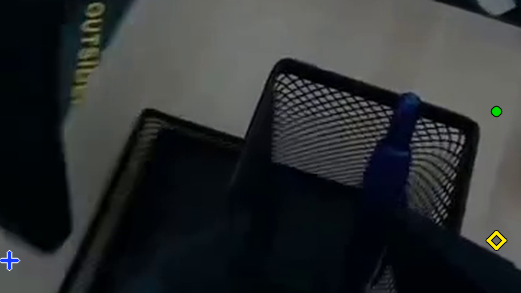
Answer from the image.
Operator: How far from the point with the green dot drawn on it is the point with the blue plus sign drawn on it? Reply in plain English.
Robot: That's roughly 39.3 cm.
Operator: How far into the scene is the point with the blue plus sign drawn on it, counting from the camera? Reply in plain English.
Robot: 35.6 cm, roughly.
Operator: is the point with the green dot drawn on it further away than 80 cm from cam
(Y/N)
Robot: N
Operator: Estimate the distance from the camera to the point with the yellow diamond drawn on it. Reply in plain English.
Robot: That's 33.2 cm.
